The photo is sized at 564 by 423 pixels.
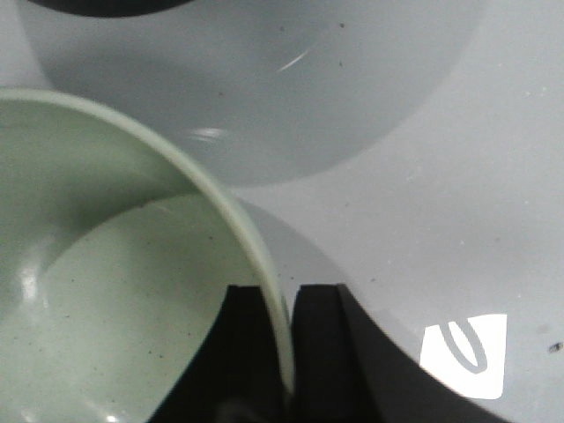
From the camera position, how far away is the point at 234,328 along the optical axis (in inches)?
3.61

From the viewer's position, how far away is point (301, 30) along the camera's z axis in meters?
0.147

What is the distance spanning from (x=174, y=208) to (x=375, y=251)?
0.070 metres

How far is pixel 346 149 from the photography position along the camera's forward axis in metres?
0.147

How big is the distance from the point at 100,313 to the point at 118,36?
0.322 feet

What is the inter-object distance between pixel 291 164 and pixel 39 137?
0.078m

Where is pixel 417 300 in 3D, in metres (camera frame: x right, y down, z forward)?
(0.046, 0.033, 0.146)

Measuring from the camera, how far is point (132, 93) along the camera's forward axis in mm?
158

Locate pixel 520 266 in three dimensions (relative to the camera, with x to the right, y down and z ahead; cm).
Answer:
(7.7, 2.1, 14.0)

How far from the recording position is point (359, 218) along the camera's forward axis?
0.148 m

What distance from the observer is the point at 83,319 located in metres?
0.149

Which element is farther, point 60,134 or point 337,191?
point 337,191

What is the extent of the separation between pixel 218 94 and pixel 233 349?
3.78 inches

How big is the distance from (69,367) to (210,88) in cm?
10.6

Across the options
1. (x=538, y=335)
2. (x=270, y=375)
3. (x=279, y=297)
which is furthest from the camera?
(x=538, y=335)

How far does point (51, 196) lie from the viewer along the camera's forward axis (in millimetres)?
140

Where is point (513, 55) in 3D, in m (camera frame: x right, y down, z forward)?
(0.073, -0.045, 0.136)

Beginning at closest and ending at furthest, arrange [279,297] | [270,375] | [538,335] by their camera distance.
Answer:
[270,375]
[279,297]
[538,335]

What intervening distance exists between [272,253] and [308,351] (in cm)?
6.8

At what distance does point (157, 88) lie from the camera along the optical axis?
0.514 ft

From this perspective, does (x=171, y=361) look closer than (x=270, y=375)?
No

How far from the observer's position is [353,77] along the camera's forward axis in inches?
5.71

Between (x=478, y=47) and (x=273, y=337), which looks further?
(x=478, y=47)
